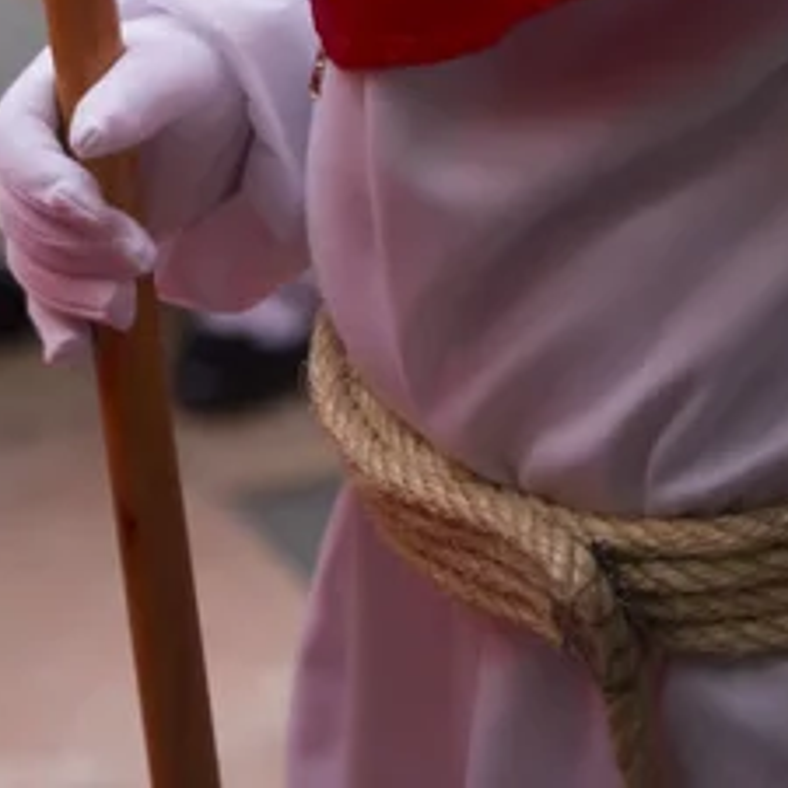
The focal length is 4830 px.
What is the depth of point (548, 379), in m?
1.624
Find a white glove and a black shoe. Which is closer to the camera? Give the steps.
White glove: pixel (68, 197), depth ≈ 162.2 cm
Black shoe: pixel (232, 372), depth ≈ 307.3 cm
Compare the depths: 162.2 < 307.3
Closer to the camera: white glove
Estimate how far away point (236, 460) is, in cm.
300.7
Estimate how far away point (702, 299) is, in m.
1.592
